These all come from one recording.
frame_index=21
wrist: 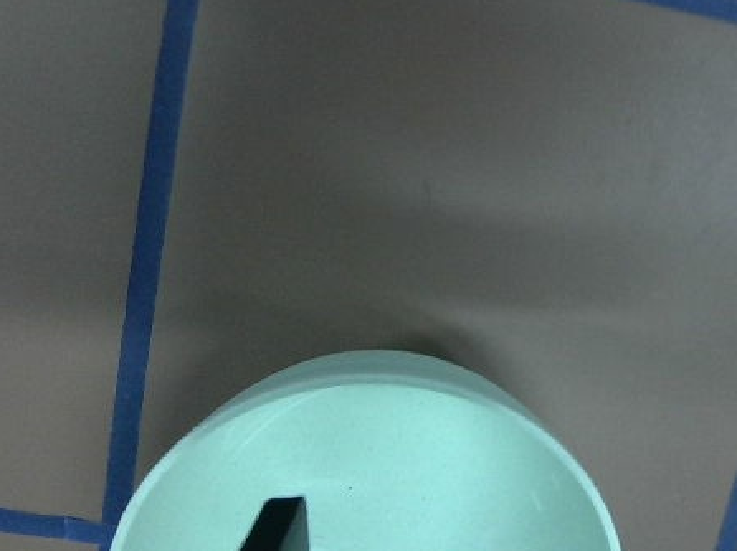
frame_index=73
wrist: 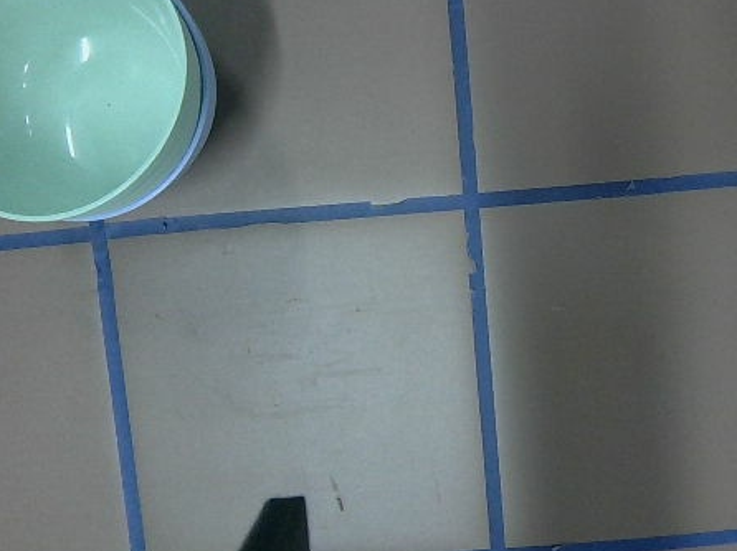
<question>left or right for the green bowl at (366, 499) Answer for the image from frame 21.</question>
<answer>left</answer>
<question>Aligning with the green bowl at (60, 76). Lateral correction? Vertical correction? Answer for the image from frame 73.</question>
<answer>26.9 cm to the left, then 12.2 cm up</answer>
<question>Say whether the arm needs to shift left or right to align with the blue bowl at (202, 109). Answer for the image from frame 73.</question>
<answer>left</answer>
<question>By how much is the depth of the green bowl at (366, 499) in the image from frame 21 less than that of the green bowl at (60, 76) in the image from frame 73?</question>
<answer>20.0 cm</answer>
